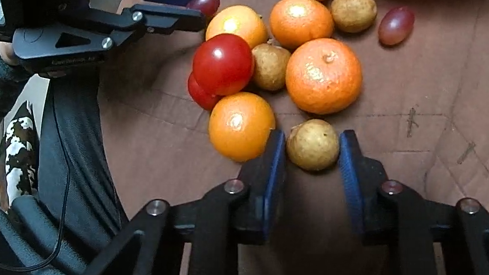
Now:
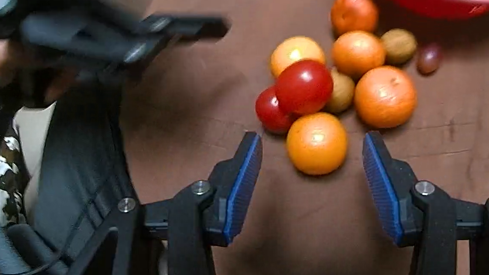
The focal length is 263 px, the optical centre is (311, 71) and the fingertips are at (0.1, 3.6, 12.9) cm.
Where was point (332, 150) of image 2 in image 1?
[249, 136]
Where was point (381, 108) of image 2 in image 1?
[307, 92]
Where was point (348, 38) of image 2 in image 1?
[283, 5]
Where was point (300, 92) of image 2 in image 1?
[212, 71]
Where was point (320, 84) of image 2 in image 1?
[234, 62]
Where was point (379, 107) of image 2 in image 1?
[305, 90]
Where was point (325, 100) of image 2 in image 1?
[246, 79]
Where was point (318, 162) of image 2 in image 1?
[235, 148]
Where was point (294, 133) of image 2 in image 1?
[213, 116]
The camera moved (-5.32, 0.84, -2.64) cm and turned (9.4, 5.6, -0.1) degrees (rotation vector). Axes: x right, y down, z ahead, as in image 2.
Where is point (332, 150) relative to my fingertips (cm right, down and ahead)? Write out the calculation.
Match in image 1: (249, 136)
Lens distortion: small
With the camera's turn undone = (249, 136) rotated by (-9.4, -5.6, 0.1) degrees = (216, 187)
Parallax in x = 216 − 332 = -116 px
Pixels from centre = 216 − 311 = -95 px
Depth = (focal length × move right − pixels from centre × move ahead) ÷ parallax = (263 × (-5.32) − (-95) × (-2.64)) ÷ (-116) = (-1399.16 − 250.8) ÷ (-116) = -1649.96 ÷ (-116) = 14.2 cm
Right of the camera = (x − centre x) × depth ÷ focal length = (332 − 311) × 14.2 ÷ 263 = 1.1 cm
Down from the camera = (y − centre y) × depth ÷ focal length = (150 − 71) × 14.2 ÷ 263 = 4.3 cm
Offset = (right, down, depth) − fingertips = (1.1, 4.3, 14.2) − (0.1, 3.6, 12.9) = (1.0, 0.7, 1.3) cm
Between the fingers? maybe
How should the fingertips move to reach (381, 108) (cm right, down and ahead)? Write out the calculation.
Match in image 1: (307, 92)
Lens distortion: small
With the camera's turn undone = (307, 92) rotated by (-9.4, -5.6, 0.1) degrees = (281, 137)
Parallax in x = 281 − 381 = -100 px
Pixels from centre = 281 − 311 = -30 px
Depth = (focal length × move right − pixels from centre × move ahead) ÷ parallax = (263 × (-5.32) − (-30) × (-2.64)) ÷ (-100) = (-1399.16 − 79.2) ÷ (-100) = -1478.36 ÷ (-100) = 14.8 cm
Right of the camera ≈ 4.1 cm
Down from the camera ≈ 2.2 cm
Offset = (right, down, depth) − fingertips = (4.1, 2.2, 14.8) − (0.1, 3.6, 12.9) = (4.0, -1.4, 1.9) cm
Between the fingers? no
